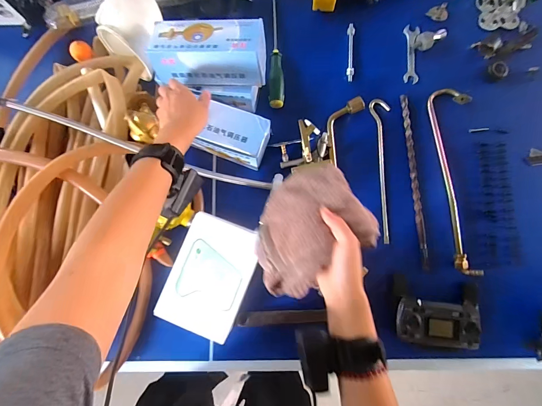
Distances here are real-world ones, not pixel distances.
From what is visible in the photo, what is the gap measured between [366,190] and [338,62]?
0.887 feet

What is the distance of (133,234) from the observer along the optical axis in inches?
11.78

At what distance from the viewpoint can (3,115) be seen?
55.7 centimetres

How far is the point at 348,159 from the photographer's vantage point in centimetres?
62.5

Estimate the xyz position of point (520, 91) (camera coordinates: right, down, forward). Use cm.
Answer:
(50.8, -22.8, 62.8)

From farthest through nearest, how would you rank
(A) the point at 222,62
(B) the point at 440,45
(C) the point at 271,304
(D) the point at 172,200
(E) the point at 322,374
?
(B) the point at 440,45 > (C) the point at 271,304 > (A) the point at 222,62 > (D) the point at 172,200 > (E) the point at 322,374

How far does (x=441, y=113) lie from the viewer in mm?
608

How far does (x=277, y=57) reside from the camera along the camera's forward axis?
2.044ft

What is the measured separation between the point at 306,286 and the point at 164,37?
44.8 cm

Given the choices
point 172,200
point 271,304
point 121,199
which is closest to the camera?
point 121,199

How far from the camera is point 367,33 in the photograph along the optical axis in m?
0.649

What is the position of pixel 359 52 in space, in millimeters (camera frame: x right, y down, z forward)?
(184, -316, 645)

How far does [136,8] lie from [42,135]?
0.935 feet

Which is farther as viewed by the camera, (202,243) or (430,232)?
(430,232)

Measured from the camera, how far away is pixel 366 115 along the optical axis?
62.2 cm

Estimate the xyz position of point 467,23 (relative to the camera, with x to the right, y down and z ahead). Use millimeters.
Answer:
(409, -373, 639)

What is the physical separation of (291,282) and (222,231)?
6.47 inches

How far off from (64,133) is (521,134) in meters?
0.886

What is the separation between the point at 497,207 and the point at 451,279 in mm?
182

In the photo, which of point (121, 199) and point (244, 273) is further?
point (244, 273)

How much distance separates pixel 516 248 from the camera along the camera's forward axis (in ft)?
1.903

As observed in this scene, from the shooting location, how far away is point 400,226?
23.02 inches
